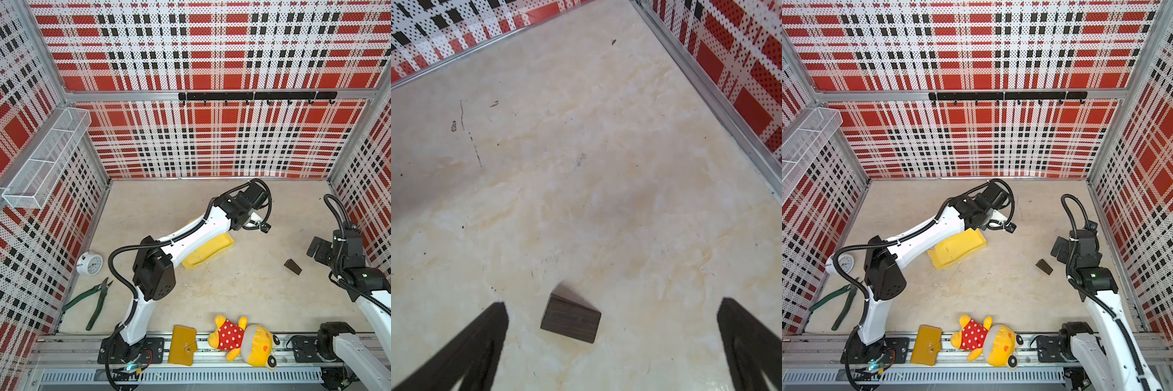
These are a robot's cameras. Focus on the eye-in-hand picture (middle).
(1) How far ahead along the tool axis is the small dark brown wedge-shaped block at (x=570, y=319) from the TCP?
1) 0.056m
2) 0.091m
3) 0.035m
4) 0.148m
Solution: 2) 0.091m
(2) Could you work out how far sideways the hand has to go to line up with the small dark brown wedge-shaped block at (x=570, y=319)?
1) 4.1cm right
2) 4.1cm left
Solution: 2) 4.1cm left
